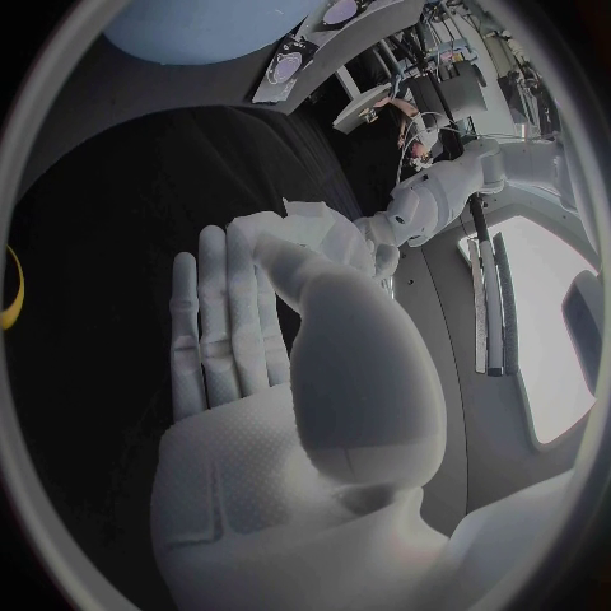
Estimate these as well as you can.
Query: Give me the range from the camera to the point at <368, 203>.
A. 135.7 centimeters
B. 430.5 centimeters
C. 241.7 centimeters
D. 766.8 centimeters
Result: C
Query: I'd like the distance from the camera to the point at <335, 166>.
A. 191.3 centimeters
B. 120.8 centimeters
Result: A
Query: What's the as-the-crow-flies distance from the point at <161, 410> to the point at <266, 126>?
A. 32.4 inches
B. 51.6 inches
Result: B
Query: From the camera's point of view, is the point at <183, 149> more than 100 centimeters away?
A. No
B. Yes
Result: A
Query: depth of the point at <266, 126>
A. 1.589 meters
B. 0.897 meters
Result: B
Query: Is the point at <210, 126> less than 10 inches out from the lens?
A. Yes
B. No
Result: B
